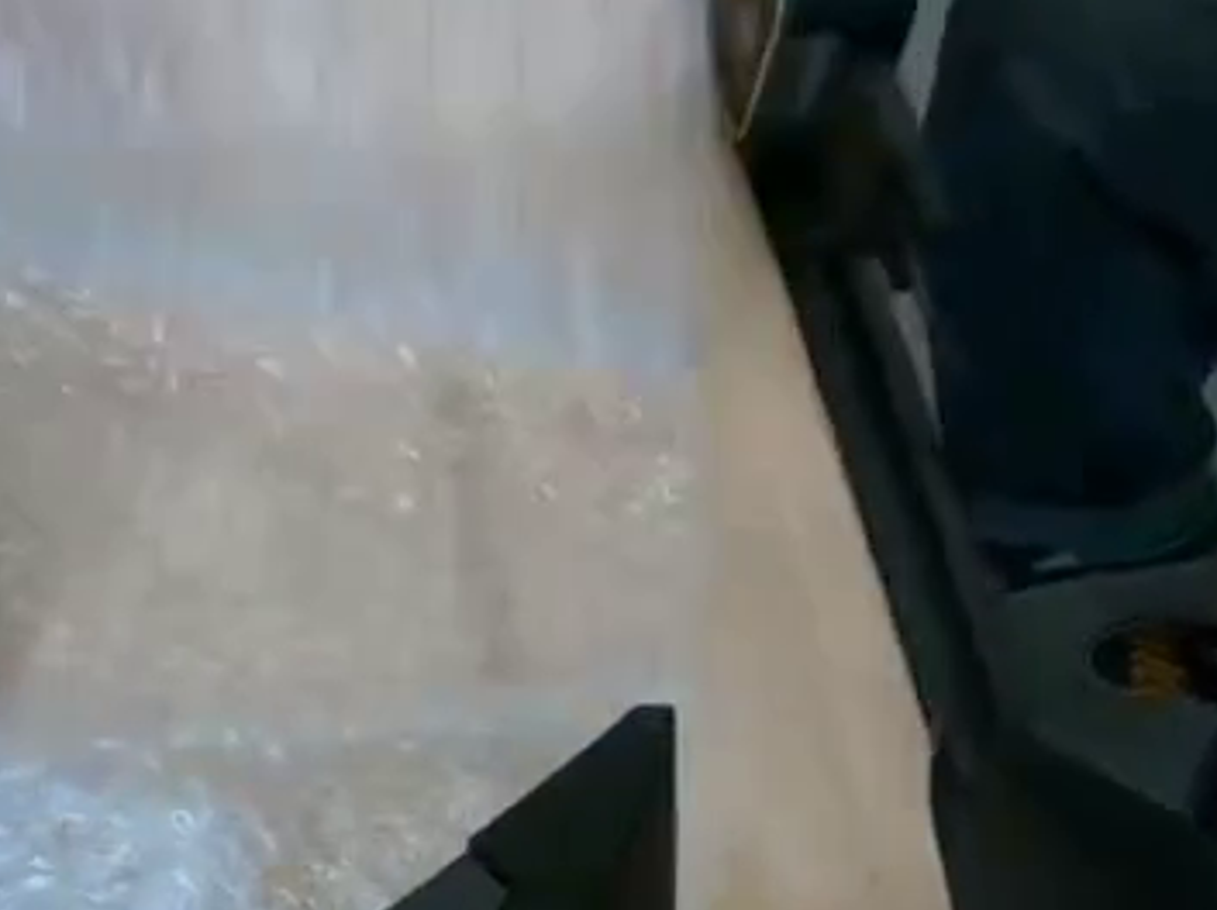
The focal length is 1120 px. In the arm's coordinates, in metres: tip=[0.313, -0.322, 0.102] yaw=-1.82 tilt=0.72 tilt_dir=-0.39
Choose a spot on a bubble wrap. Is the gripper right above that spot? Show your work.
Bubble wrap: pixel (156, 308)
Spot straight below the gripper: (693, 861)
Gap right in the picture ≈ -0.111 m
Gap up in the picture ≈ 0.107 m
Picture right, in the arm's axes = (cos(yaw), sin(yaw)) = (cos(-1.82), sin(-1.82)) = (-0.247, -0.969)
Picture up, in the arm's axes = (-sin(yaw), cos(yaw)) = (0.969, -0.247)
Move = gap right * picture right + gap up * picture up = -0.111 * (-0.247, -0.969) + 0.107 * (0.969, -0.247) = (0.131, 0.081) m
Target = tip + move = (0.313, -0.322) + (0.131, 0.081) = (0.444, -0.241) m
Distance to move = sqrt(0.131^2 + 0.081^2) = 0.154 m
Lined up (within 0.02 m)? 0.154 >= 0.02, so no
